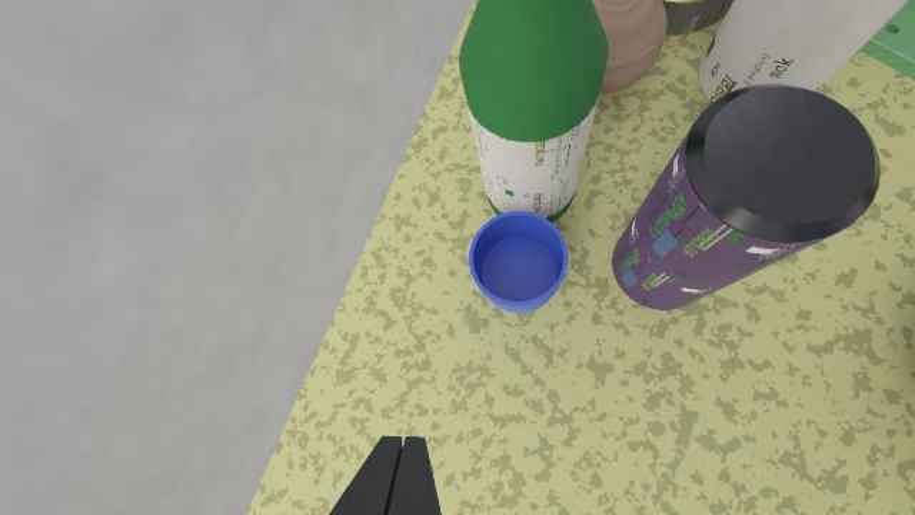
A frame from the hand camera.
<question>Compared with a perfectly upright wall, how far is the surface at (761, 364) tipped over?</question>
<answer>Approx. 90 deg.</answer>
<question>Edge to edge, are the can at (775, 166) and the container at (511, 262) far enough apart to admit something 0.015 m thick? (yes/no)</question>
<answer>Yes.</answer>
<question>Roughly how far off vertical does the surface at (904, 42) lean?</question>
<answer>Approx. 90 deg.</answer>
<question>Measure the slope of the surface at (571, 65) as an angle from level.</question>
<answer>Approx. 67 deg.</answer>
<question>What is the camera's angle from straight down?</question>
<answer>Approx. 18 deg.</answer>
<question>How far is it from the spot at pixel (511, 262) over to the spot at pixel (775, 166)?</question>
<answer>Approx. 0.152 m.</answer>
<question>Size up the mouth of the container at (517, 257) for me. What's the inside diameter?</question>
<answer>Approx. 0.048 m.</answer>
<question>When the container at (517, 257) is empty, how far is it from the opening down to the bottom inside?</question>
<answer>Approx. 0.032 m.</answer>
